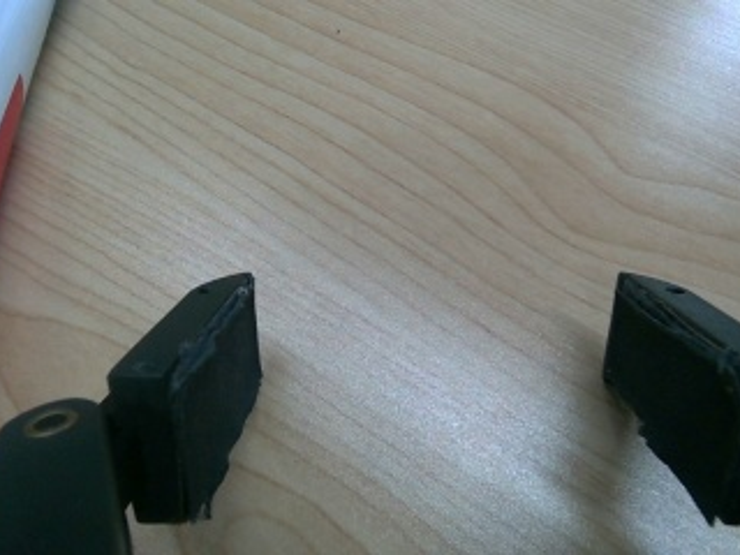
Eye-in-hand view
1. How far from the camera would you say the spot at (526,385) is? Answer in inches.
About 4.1 in.
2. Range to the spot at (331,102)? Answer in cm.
About 14.5 cm.
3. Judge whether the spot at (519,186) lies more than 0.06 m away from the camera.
Yep.
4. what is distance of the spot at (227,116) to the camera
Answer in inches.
About 5.7 in.
